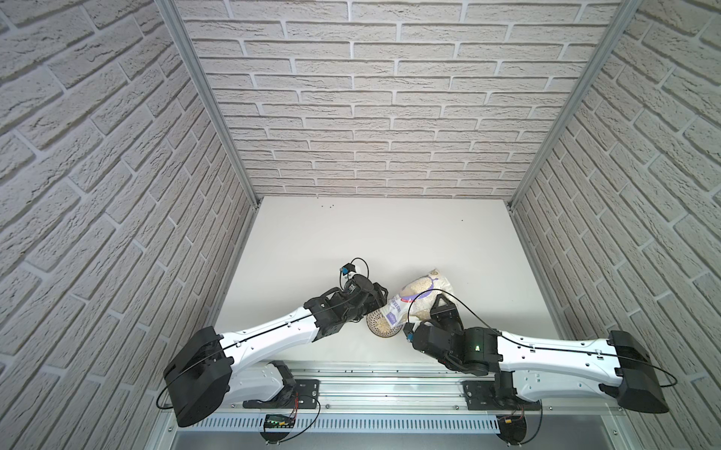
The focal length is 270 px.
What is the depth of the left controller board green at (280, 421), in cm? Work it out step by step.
Edge pixels: (264, 421), (295, 421)
Real span ≈ 8.7 cm
Apparent span = 295 - 264 = 31 px
Distance from the camera = focal length · real span / apparent span = 270 · 8.7 / 31 = 75.8 cm
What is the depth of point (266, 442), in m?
0.680
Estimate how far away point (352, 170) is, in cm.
112.8
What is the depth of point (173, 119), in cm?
74.8
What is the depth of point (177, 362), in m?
0.442
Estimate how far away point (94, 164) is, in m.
0.529
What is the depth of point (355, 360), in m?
0.814
